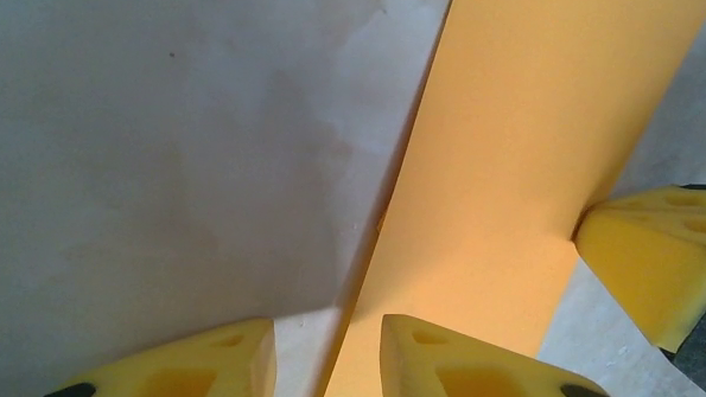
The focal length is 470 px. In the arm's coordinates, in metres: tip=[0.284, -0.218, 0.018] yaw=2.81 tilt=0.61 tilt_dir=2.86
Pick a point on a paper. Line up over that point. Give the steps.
Paper: at (533, 116)
Spot straight below the gripper: (313, 321)
Error right in the image ≈ 0.062 m
Error up in the image ≈ 0.035 m
Image right, in the arm's axes = (cos(yaw), sin(yaw)) = (cos(2.81), sin(2.81)) = (-0.946, 0.326)
Image up, in the arm's axes = (-sin(yaw), cos(yaw)) = (-0.326, -0.946)
Move = error right * image right + error up * image up = 0.062 * (-0.946, 0.326) + 0.035 * (-0.326, -0.946) = (-0.070, -0.013) m
Goal = tip + move = (0.284, -0.218) + (-0.070, -0.013) = (0.214, -0.231) m
Distance to move = sqrt((-0.070)^2 + (-0.013)^2) = 0.071 m
Lined up to begin with (within 0.02 m)? 0.071 >= 0.02, so no
